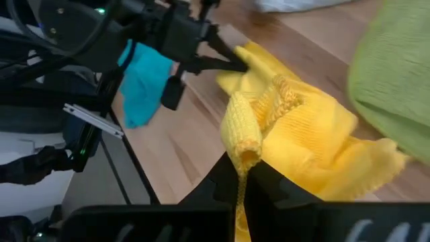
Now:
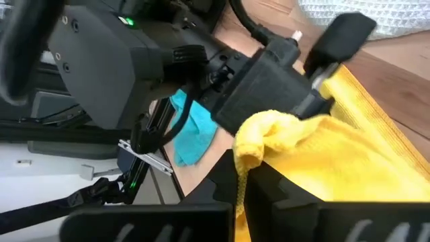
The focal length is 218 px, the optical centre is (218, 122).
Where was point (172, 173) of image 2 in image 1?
[123, 136]
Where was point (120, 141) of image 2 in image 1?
[65, 105]
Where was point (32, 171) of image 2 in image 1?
out of view
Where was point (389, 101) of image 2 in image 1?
[295, 61]
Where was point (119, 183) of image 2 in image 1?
[67, 151]
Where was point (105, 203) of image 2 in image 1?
[52, 170]
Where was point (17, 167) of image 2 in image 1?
out of view
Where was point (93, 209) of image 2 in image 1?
on the gripper
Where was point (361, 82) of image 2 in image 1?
[279, 46]
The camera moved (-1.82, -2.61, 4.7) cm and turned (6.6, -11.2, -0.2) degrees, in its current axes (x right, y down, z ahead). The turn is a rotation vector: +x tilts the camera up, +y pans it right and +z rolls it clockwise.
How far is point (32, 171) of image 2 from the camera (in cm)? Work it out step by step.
In image 1: out of view, so can't triangulate
Depth ≈ 231.5 cm
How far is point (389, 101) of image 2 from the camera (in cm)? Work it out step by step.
In image 1: (295, 61)
Lens distortion: small
Corrected for the turn = (295, 61) rotated by (-6.6, 11.2, 0.2) degrees = (345, 83)
Shift in x = 345 - 389 = -44 px
Pixels from centre = 345 - 218 = 127 px
Depth = (focal length × move right - pixels from centre × move ahead) / shift = (218 × (-1.82) - 127 × 4.7) / (-44) = (-396.76 - 596.9) / (-44) = -993.66 / (-44) = 22.6 cm
